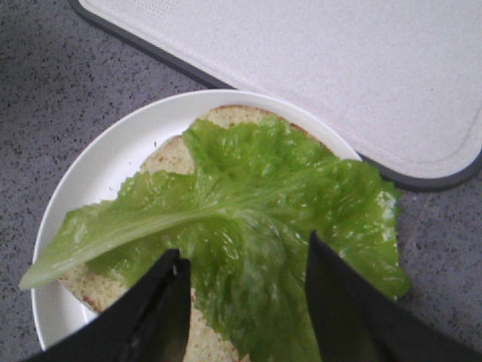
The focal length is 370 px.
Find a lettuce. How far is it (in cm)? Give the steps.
Location: (265, 186)
Edges: (204, 315), (267, 118)
Span in the image = sqrt((267 - 204)**2 + (315 - 118)**2) = 207 px
Real span ~ 11.2 cm
Depth = focal length * real span / span in the image = 370 * 11.2 / 207 = 20.0 cm
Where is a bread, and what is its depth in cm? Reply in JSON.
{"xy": [96, 290], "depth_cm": 18.4}
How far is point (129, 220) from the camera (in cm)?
17.1
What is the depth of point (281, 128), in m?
0.21
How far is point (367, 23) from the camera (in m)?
0.26
